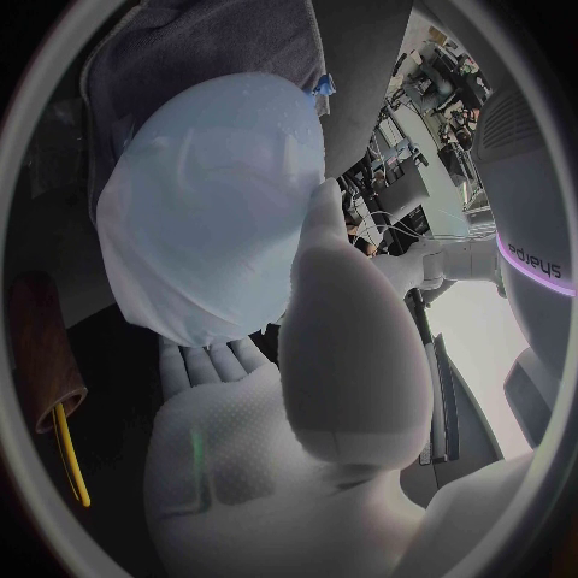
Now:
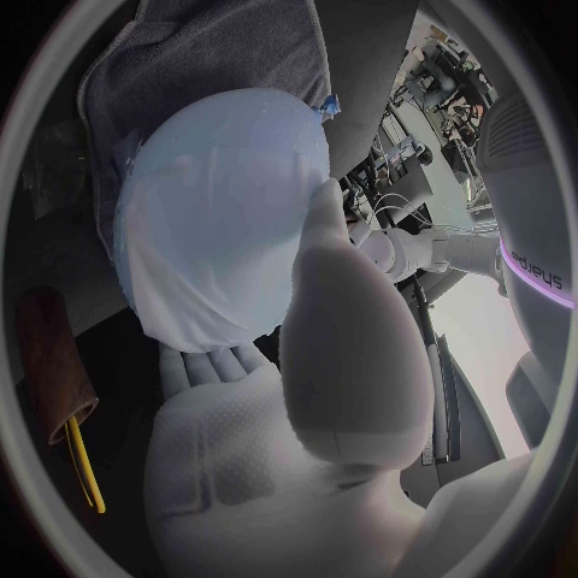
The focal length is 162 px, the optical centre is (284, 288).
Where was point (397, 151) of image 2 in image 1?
[394, 153]
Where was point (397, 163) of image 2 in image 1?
[394, 165]
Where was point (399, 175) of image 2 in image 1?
[395, 176]
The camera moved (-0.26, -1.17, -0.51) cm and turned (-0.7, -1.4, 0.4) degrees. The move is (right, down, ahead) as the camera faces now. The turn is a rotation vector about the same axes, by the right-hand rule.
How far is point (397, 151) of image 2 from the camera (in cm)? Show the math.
Same point in image 1: (394, 153)
Lens distortion: too large to triangulate
Estimated depth ≈ 86.1 cm
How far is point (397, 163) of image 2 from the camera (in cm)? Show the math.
Same point in image 1: (394, 165)
Lens distortion: too large to triangulate
Estimated depth ≈ 95.2 cm
